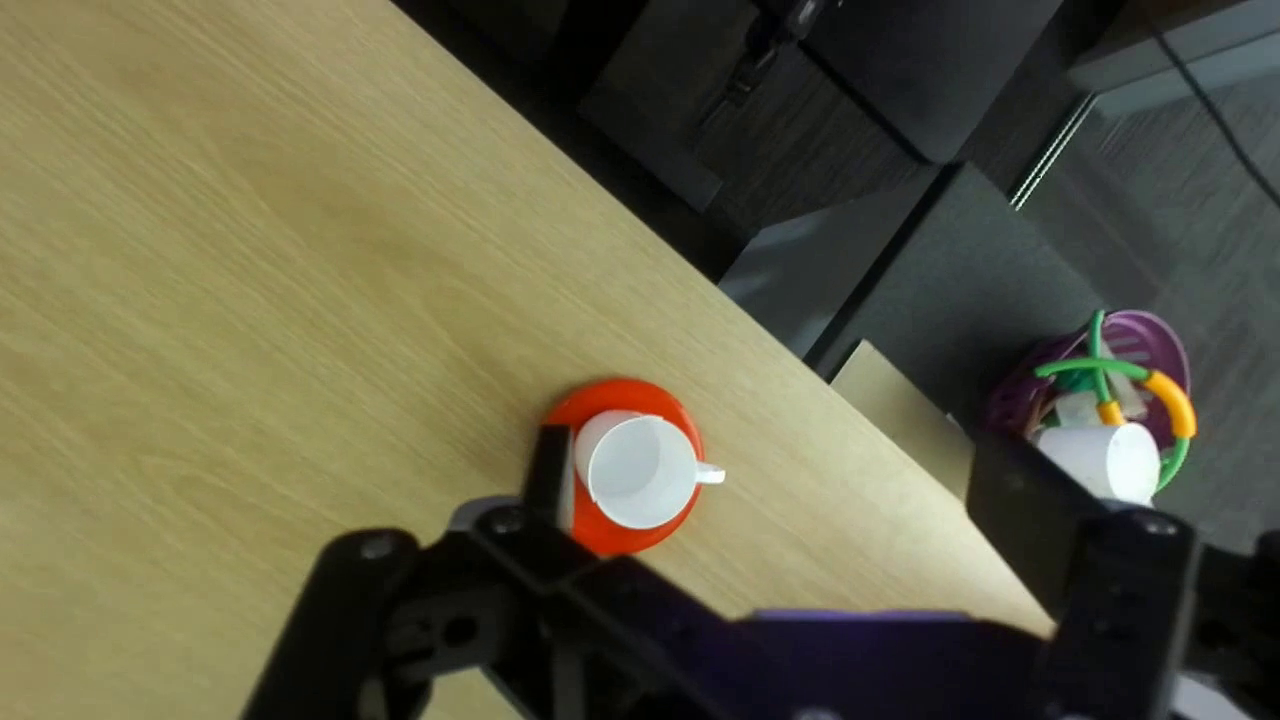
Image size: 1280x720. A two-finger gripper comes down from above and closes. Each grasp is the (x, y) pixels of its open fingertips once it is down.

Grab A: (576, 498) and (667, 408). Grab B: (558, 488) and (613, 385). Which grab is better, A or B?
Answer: A

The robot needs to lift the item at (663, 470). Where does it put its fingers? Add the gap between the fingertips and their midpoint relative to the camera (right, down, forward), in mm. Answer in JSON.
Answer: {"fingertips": [[599, 521], [680, 419]], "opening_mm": 90, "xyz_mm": [1, 73, 509]}

